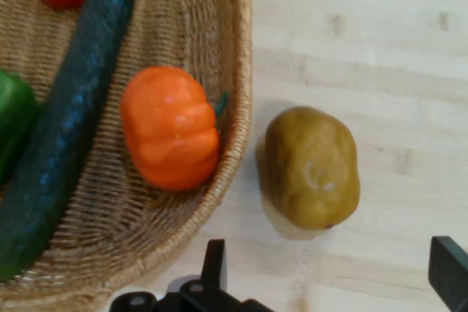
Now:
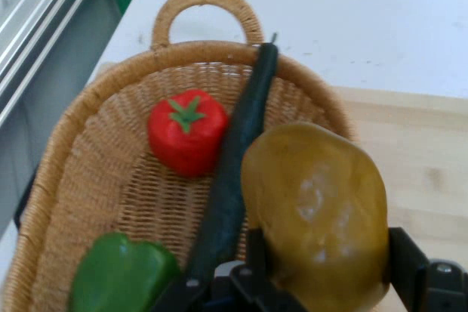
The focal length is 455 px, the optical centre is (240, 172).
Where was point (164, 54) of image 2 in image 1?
out of view
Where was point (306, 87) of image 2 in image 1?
out of view
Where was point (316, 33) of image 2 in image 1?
out of view
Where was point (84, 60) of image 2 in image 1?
out of view
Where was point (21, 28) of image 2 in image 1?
out of view
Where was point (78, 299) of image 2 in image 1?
out of view
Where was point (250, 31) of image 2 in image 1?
out of view
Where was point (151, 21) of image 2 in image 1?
out of view
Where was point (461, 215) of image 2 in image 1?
[356, 61]
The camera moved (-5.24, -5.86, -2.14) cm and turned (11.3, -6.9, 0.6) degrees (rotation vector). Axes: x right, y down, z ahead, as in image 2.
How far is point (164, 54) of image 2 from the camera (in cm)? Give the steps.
Match in image 1: out of view, so can't triangulate
Estimated depth ~ 44.3 cm
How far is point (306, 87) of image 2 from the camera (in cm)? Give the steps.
Match in image 1: out of view, so can't triangulate
Estimated depth ~ 42.1 cm
